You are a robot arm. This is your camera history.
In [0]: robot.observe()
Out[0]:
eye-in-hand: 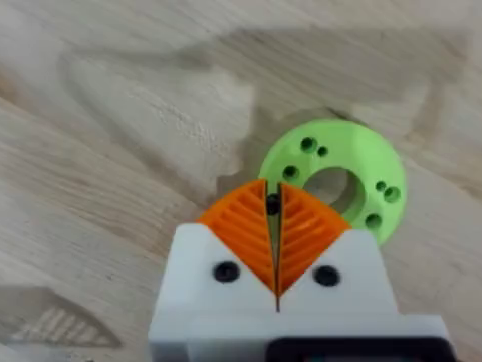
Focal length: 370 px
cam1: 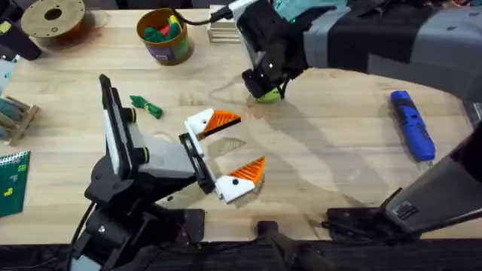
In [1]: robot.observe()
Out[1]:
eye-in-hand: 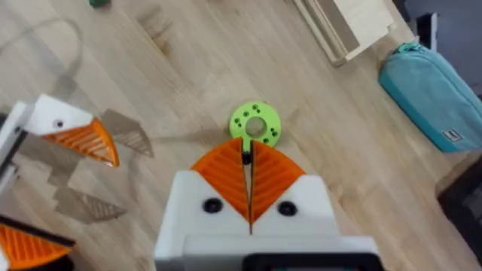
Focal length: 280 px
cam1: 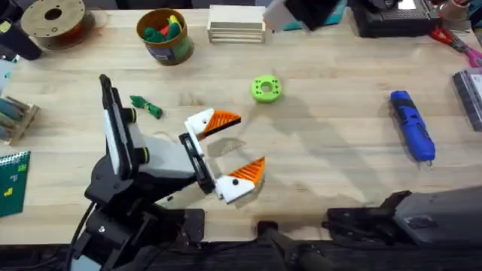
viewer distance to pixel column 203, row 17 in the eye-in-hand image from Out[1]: 470 mm
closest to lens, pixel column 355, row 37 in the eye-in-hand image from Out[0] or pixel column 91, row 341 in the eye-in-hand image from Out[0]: Pixel column 355, row 37 in the eye-in-hand image from Out[0]
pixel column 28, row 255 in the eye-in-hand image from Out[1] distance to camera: 270 mm
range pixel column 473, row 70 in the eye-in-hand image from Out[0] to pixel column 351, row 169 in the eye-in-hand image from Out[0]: 105 mm
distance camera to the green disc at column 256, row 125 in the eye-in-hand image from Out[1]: 485 mm
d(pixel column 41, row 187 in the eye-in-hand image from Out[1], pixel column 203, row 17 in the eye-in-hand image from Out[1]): 381 mm
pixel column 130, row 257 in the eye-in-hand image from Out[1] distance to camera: 456 mm
